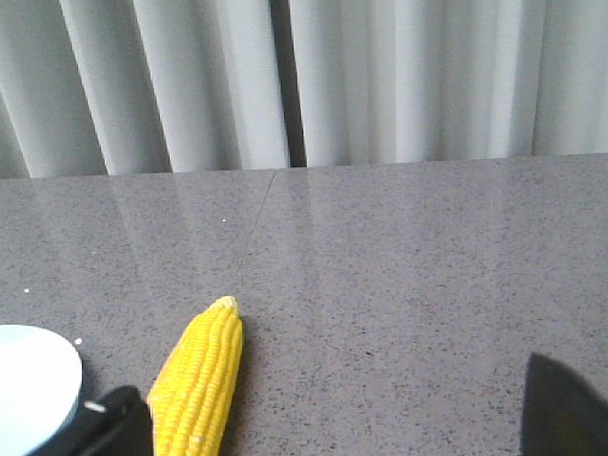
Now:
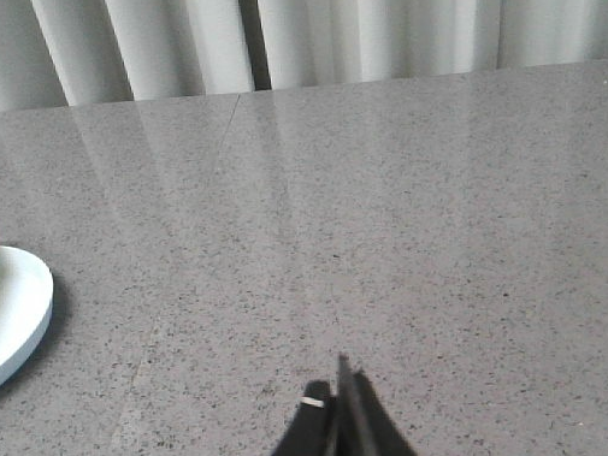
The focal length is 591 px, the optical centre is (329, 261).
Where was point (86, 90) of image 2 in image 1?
[126, 160]
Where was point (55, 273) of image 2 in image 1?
[84, 357]
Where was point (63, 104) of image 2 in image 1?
[102, 172]
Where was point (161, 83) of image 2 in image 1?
[200, 156]
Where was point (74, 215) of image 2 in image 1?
[106, 293]
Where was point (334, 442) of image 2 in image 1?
on the gripper
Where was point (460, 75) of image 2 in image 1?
[495, 160]
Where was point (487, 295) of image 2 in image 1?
hidden
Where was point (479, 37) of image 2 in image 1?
[515, 125]
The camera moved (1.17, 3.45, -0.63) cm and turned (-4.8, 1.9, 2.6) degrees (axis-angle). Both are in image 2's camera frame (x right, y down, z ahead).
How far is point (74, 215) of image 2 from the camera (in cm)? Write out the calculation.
Same point in image 1: (106, 293)
Lens distortion: small
With the camera's turn undone = (106, 293) rotated by (4.8, -1.9, -2.6) degrees = (84, 254)
Shift in y = 254 - 215 = 39 px
Pixels from centre = 254 - 261 = -7 px
Depth = (focal length · move down - pixels from centre · move ahead) / shift = (591 · 3.45 - (-7) · (-0.63)) / 39 = (2038.95 - 4.41) / 39 = 2034.54 / 39 = 52.2 cm
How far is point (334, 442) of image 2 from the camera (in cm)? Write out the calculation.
Same point in image 1: it moves with the camera, so can't triangulate
Estimated depth ≈ 8.9 cm
